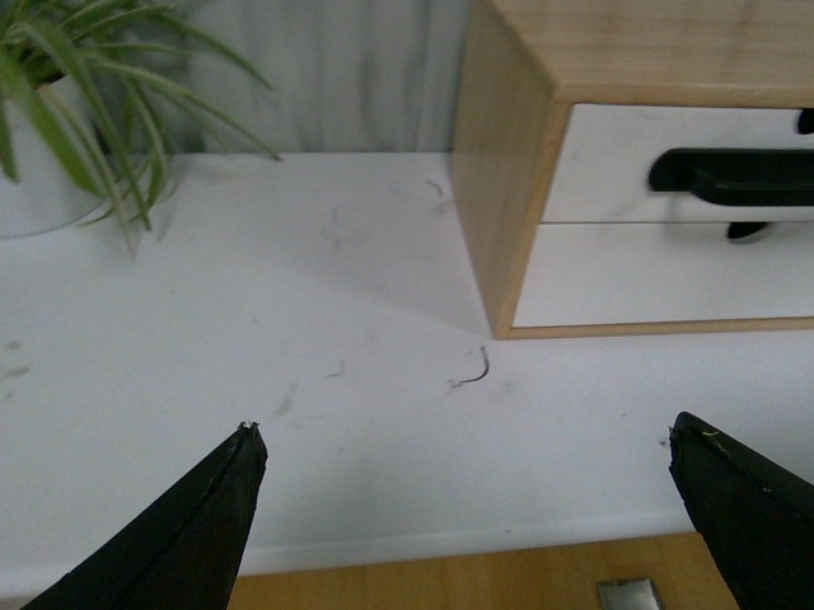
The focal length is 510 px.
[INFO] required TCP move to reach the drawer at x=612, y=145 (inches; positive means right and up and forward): (+4.4, +0.2, +9.0)
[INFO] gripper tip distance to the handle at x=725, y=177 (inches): 11.1
